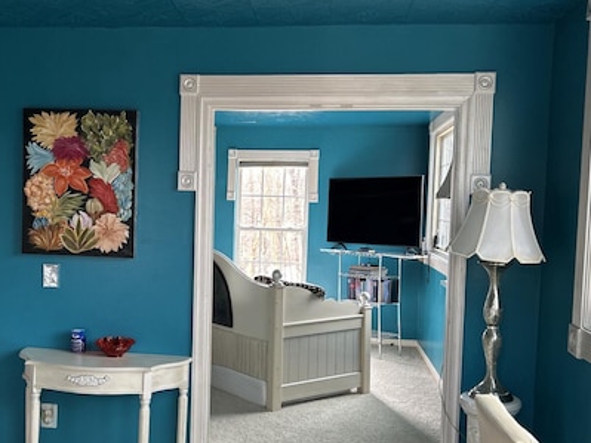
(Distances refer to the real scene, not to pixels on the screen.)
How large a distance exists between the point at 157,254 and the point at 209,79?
875 mm

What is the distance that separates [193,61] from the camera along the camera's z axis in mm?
3116

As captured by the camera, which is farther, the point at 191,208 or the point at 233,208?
the point at 233,208

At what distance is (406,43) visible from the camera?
3075 millimetres

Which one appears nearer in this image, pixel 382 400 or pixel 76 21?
pixel 76 21

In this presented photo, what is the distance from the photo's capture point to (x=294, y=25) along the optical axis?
3.08 metres

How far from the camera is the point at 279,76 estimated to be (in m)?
3.07

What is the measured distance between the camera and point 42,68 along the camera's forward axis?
10.2 feet

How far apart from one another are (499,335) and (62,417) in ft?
6.93

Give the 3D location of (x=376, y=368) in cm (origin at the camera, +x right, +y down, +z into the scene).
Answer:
(73, 132, 593)

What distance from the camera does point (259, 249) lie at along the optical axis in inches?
281

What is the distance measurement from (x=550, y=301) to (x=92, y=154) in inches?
86.4

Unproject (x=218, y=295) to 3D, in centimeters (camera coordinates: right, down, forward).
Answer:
(-60, 57, 498)

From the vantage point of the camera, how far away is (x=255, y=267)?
7156 millimetres

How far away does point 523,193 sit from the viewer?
2.71 m

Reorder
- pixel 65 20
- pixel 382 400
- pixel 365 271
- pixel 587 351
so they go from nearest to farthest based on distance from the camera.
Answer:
pixel 587 351, pixel 65 20, pixel 382 400, pixel 365 271

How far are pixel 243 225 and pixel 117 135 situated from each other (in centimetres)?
410

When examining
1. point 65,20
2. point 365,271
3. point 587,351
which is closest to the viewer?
point 587,351

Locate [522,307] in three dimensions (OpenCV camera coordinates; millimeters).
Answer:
(1024, 393, 3063)

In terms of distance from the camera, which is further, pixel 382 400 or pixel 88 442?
pixel 382 400

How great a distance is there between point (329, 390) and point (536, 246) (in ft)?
8.70

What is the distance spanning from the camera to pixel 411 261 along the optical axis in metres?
6.76

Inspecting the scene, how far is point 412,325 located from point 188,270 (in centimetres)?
415
